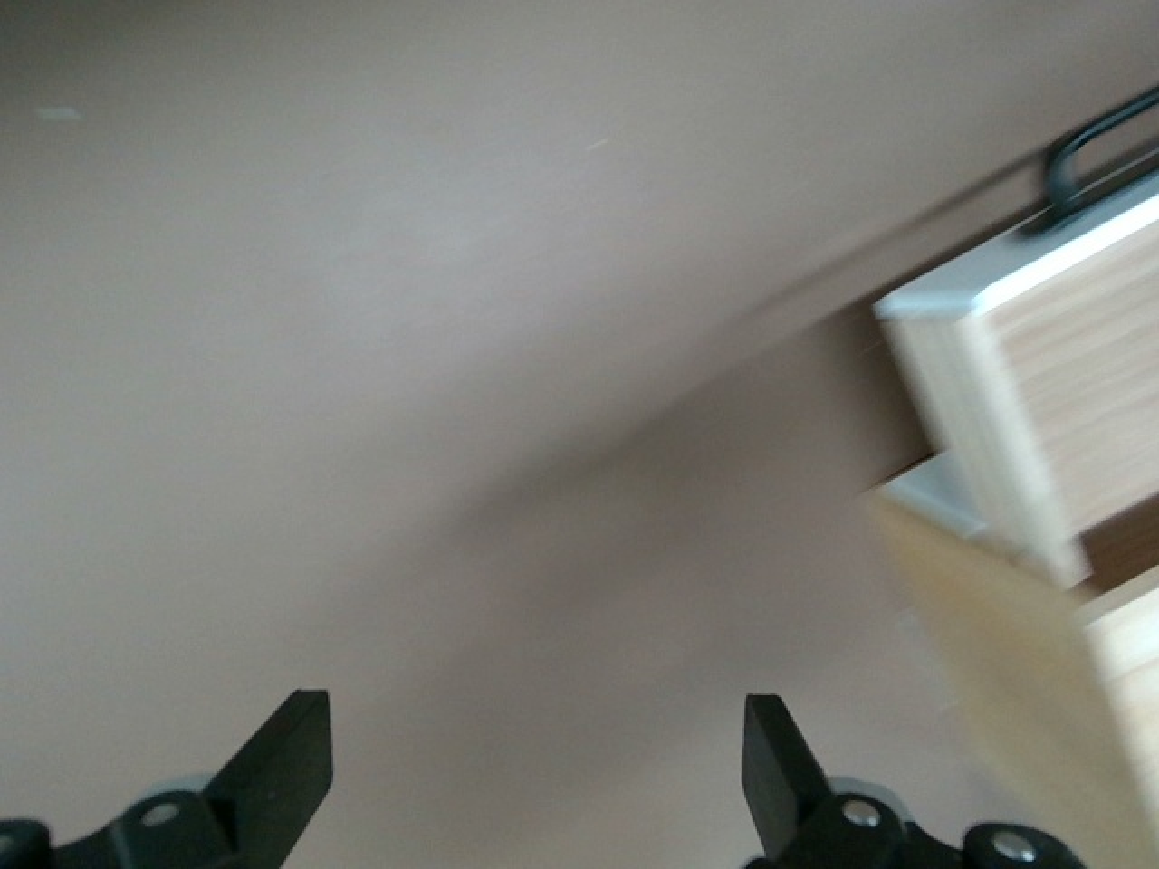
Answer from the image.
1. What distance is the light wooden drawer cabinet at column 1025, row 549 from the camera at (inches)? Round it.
14 inches.
